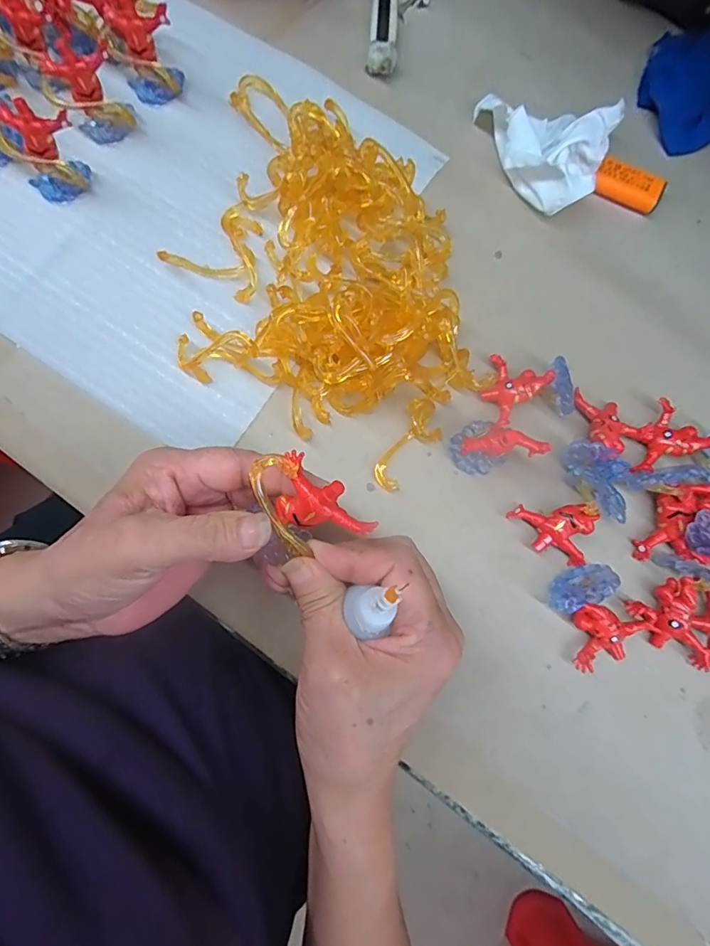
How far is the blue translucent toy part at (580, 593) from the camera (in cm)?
26.3
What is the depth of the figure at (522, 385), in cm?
29.4
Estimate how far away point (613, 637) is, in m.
0.256
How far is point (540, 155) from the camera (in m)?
0.308
